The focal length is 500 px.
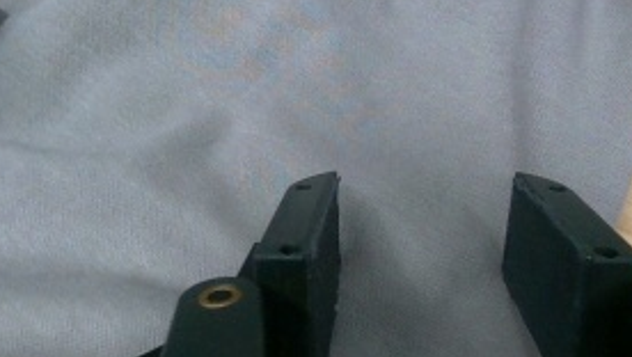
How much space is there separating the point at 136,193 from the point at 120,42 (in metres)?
0.067

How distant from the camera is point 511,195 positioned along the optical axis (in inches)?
3.58

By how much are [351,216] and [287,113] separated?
0.048m

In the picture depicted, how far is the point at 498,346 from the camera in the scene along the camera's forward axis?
87 mm

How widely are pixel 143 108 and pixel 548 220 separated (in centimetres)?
10.9

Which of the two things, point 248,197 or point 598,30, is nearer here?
point 248,197

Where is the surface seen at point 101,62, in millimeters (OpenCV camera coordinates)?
(-60, -33, 149)

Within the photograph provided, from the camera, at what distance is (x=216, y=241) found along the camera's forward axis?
9.8cm

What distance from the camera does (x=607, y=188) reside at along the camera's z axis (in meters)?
0.112

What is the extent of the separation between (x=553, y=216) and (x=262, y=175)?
57mm

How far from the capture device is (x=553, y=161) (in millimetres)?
118

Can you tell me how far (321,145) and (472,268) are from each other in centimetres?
4.5

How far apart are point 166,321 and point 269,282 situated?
0.031 metres

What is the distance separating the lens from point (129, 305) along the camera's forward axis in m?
0.092

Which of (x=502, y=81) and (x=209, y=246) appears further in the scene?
(x=502, y=81)

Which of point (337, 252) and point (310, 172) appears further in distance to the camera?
point (310, 172)

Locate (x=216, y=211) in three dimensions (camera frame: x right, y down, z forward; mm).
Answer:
(-19, 7, 101)

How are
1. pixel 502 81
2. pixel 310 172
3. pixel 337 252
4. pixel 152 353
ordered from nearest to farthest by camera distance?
1. pixel 152 353
2. pixel 337 252
3. pixel 310 172
4. pixel 502 81

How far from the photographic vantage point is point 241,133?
129 millimetres

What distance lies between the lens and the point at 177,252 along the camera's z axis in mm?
97

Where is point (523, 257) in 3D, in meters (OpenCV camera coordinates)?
(0.037, 0.014, 0.084)

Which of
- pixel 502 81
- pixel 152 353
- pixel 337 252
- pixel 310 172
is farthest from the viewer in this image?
pixel 502 81

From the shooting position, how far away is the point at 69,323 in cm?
9.0
